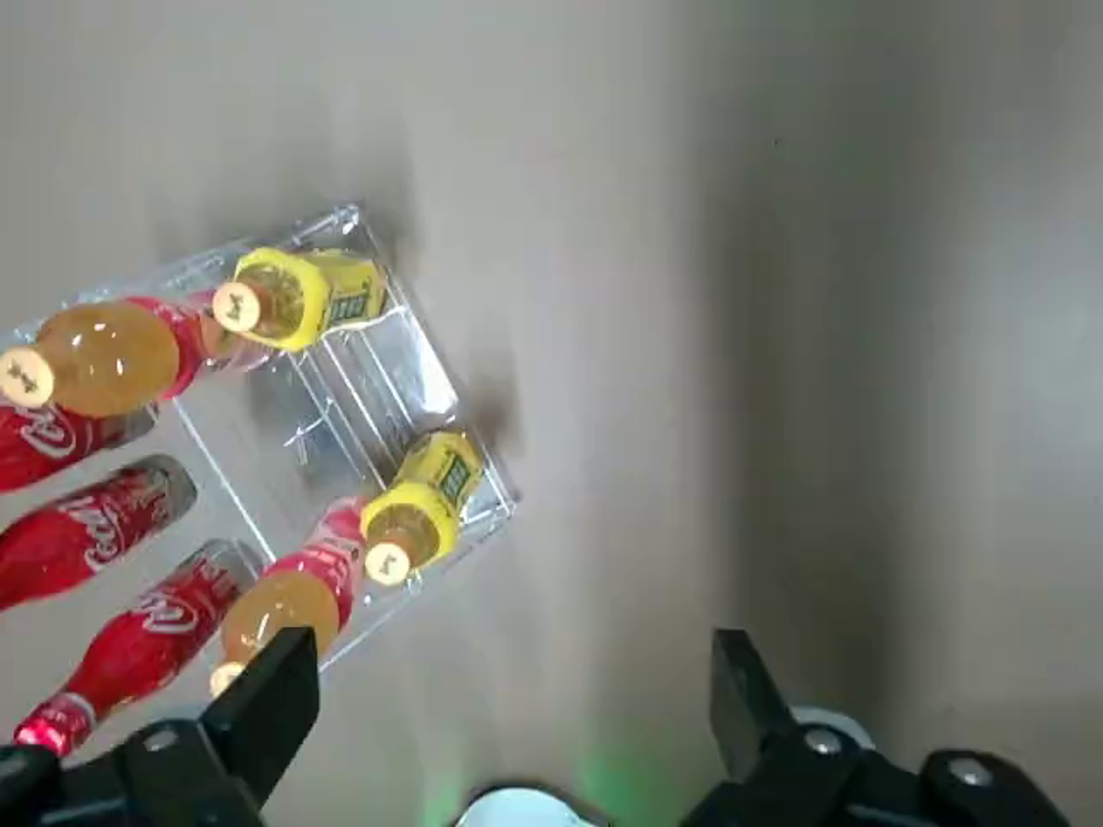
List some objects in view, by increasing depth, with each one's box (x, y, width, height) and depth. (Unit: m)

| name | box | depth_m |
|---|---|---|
| red Coca-Cola bottle | [0, 455, 196, 155] | 0.371 |
| red Coca-Cola bottle | [0, 398, 155, 93] | 0.384 |
| red Coca-Cola bottle | [14, 539, 245, 217] | 0.385 |
| yellow label bottle | [212, 248, 174, 103] | 0.408 |
| yellow label bottle | [360, 431, 124, 155] | 0.457 |
| clear plastic tray | [64, 205, 451, 467] | 0.644 |

